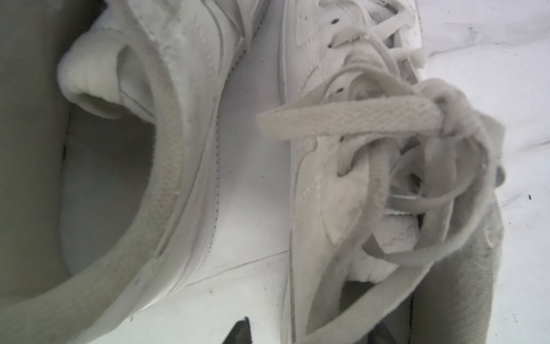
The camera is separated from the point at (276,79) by 17.9 cm.
